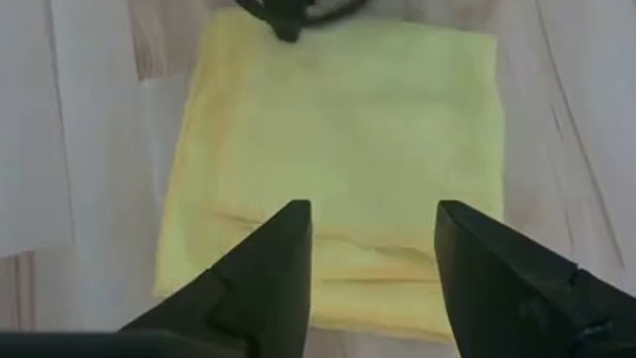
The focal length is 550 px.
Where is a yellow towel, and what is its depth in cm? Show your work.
Location: (345, 119)
Edges: (178, 144), (501, 196)
Apparent size = √((501 − 178)² + (196 − 144)²) = 327 px
Actual size ≈ 17.2 cm
Distance from the camera = focal length × actual size / apparent size = 550 × 17.2 / 327 = 28.9 cm
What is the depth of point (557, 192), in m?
0.288
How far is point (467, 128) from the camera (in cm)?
29.6
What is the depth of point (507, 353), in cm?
7.4
